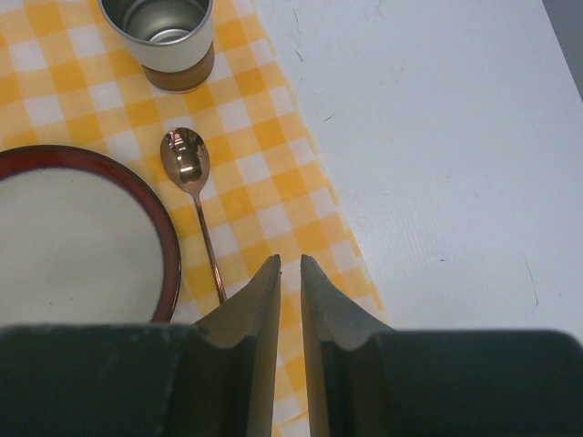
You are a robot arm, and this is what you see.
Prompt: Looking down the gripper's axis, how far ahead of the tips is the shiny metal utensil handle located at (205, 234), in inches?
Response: Around 4.1 inches forward.

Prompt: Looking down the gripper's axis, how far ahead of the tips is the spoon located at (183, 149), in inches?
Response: Around 5.8 inches forward.

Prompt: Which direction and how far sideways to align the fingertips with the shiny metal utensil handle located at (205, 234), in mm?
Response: I'd say 73 millimetres left.

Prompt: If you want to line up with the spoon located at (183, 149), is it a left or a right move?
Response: Left, no doubt.

